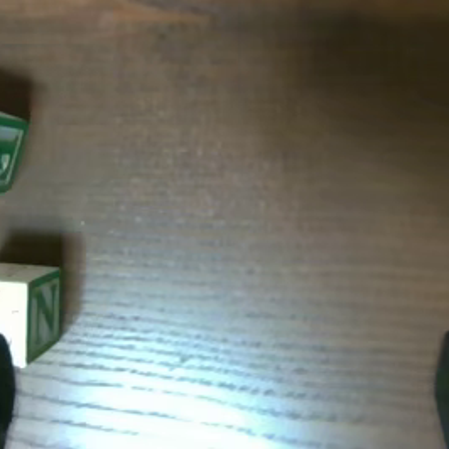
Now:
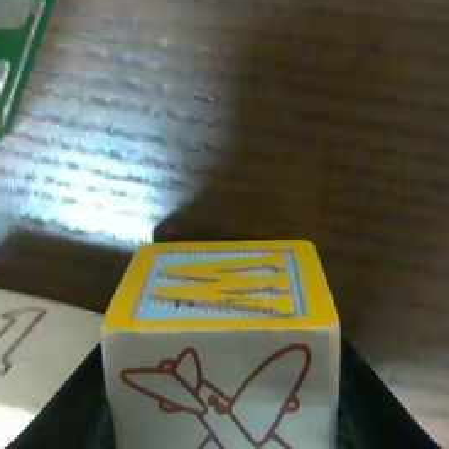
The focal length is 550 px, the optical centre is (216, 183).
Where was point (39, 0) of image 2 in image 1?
[20, 131]
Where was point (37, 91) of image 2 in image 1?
[22, 169]
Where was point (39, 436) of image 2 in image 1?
on the gripper
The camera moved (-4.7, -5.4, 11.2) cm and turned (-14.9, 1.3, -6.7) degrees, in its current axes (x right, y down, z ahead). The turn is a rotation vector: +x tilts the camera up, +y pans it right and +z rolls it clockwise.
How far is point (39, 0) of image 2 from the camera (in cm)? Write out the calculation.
In image 1: (20, 131)
Lens distortion: small
Without the rotation = (20, 131) rotated by (14.9, -1.3, 6.7) degrees = (9, -47)
Parallax in y = -47 - 0 = -47 px
Pixels from centre = -47 - 183 = -230 px
Depth = (focal length * move down - pixels from centre * move ahead) / parallax = (550 * (-5.4) - (-230) * 11.2) / (-47) = (-2970 - (-2576)) / (-47) = -394 / (-47) = 8.4 cm
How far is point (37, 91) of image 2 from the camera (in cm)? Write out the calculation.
In image 1: (22, 169)
Lens distortion: small
Without the rotation = (22, 169) rotated by (14.9, -1.3, 6.7) degrees = (10, -4)
Parallax in y = -4 - 91 = -95 px
Pixels from centre = -4 - 183 = -187 px
Depth = (focal length * move down - pixels from centre * move ahead) / parallax = (550 * (-5.4) - (-187) * 11.2) / (-95) = (-2970 - (-2094.4)) / (-95) = -875.6 / (-95) = 9.2 cm
